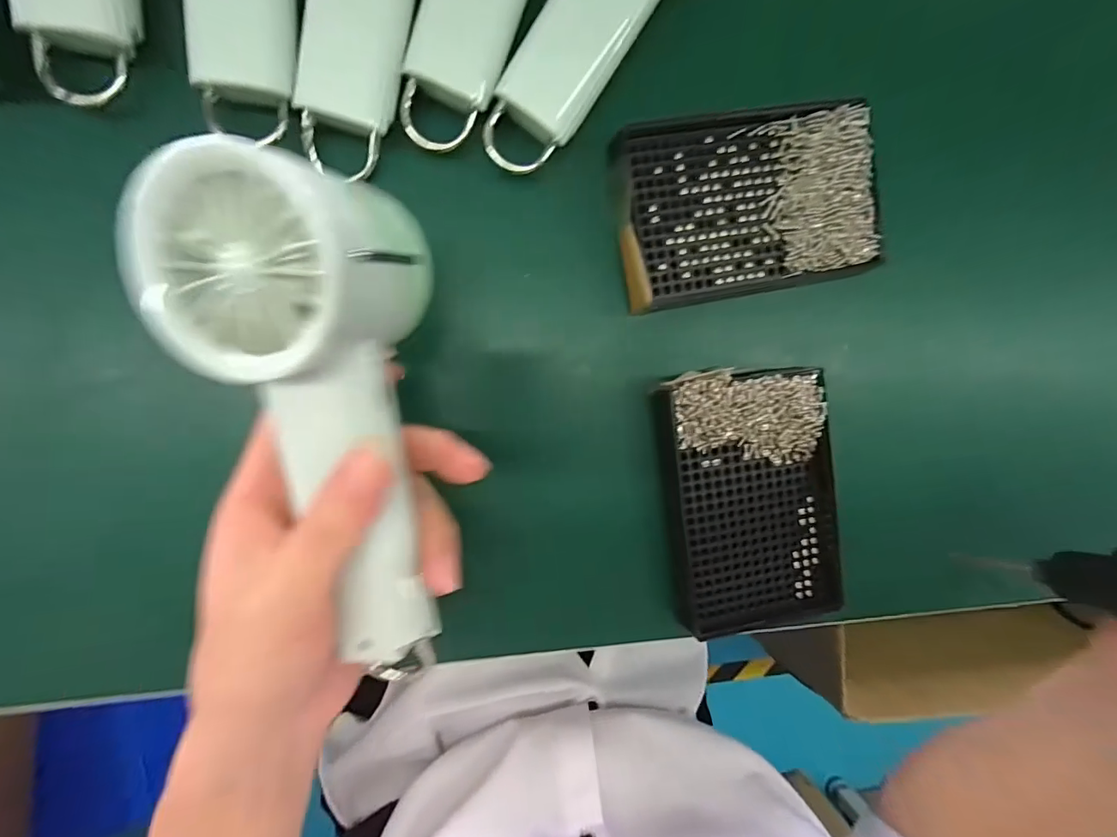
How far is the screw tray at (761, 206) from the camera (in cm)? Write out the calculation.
Edges: (617, 220), (876, 187)
Actual size ≈ 13.7 cm
Apparent size = sqrt((876 - 617)^2 + (220 - 187)^2) = 261 px
Focal length ≈ 490 px
Distance = focal length * actual size / apparent size = 490 * 13.7 / 261 = 25.7 cm
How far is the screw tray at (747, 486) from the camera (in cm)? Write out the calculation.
Edges: (736, 370), (768, 628)
Actual size ≈ 14.4 cm
Apparent size = sqrt((768 - 736)^2 + (628 - 370)^2) = 260 px
Distance = focal length * actual size / apparent size = 490 * 14.4 / 260 = 27.1 cm
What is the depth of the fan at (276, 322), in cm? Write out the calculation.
Edges: (135, 167), (431, 662)
Actual size ≈ 20.8 cm
Apparent size = sqrt((431 - 135)^2 + (662 - 167)^2) = 577 px
Distance = focal length * actual size / apparent size = 490 * 20.8 / 577 = 17.7 cm
